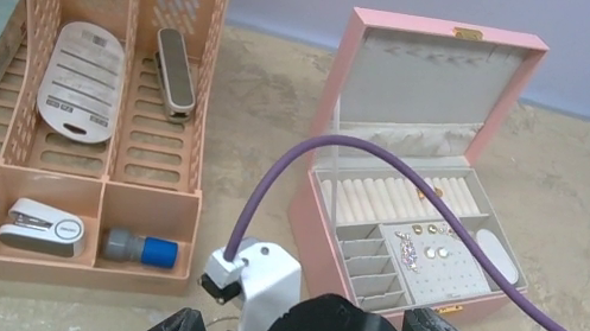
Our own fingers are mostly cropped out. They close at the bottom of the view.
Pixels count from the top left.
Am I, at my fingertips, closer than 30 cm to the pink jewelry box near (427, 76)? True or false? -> False
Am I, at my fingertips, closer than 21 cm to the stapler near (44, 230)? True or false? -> False
